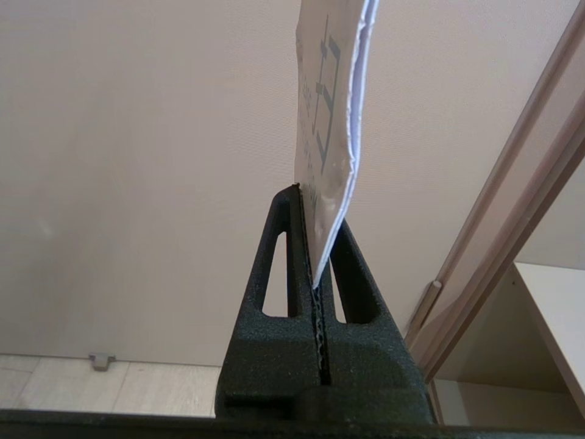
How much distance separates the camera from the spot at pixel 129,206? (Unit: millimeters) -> 534
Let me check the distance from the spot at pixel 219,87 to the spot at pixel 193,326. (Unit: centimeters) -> 46.0
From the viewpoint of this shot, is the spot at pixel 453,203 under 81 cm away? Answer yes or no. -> Yes
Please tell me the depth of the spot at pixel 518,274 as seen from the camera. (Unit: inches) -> 22.0
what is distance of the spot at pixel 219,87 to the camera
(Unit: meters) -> 0.429
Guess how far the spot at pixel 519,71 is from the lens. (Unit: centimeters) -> 42.8
